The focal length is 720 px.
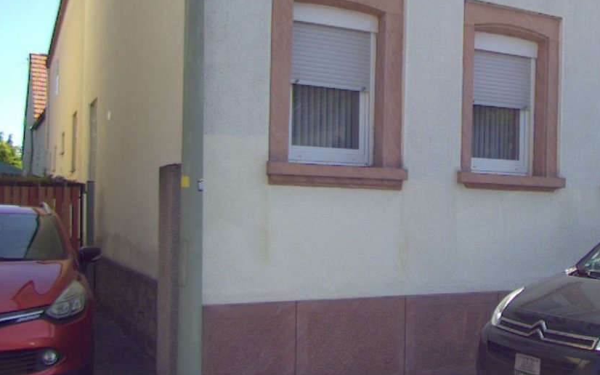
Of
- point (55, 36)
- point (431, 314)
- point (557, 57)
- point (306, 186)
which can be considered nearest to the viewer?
point (306, 186)

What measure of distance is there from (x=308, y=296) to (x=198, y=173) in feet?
4.40

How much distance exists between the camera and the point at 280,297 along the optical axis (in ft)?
19.5

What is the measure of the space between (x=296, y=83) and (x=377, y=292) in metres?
1.97

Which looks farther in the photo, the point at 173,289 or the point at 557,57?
the point at 557,57

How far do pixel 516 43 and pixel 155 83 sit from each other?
3.66 m

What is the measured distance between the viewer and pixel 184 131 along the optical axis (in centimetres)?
537

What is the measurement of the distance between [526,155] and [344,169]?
2308 mm

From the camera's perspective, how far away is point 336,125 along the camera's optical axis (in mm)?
6781

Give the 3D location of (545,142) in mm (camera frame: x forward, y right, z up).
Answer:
(7155, 2541, 452)

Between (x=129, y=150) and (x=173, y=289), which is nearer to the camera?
(x=173, y=289)

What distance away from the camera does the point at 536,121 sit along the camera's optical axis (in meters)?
7.22

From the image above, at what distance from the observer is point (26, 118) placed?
4344cm

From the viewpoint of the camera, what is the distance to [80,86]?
13.6 m

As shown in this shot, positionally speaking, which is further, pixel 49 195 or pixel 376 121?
pixel 49 195

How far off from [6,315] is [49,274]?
461 millimetres

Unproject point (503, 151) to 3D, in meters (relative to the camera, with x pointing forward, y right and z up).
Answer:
(7.54, 2.20, 0.38)

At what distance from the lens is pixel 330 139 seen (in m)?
6.72

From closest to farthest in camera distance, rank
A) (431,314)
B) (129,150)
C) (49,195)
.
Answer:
1. (431,314)
2. (129,150)
3. (49,195)

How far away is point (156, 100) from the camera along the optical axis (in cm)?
716

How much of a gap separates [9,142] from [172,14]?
152 feet

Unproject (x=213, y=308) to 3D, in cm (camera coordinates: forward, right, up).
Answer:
(575, -66, -92)

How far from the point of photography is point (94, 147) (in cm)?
1170
